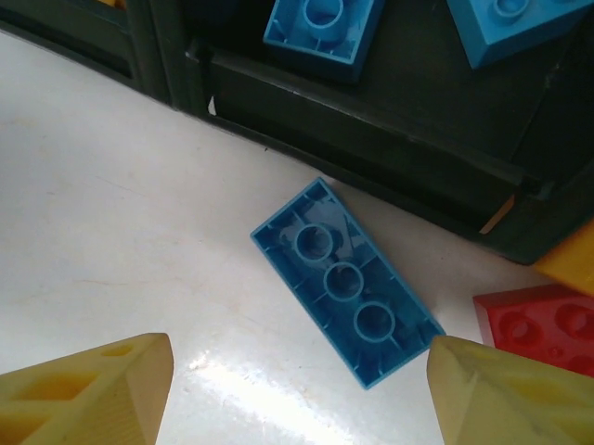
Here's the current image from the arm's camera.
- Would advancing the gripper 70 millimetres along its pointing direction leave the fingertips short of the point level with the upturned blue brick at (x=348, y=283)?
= No
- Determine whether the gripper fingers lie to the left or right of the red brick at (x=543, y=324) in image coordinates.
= left
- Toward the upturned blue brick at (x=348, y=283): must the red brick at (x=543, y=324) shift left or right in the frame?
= left
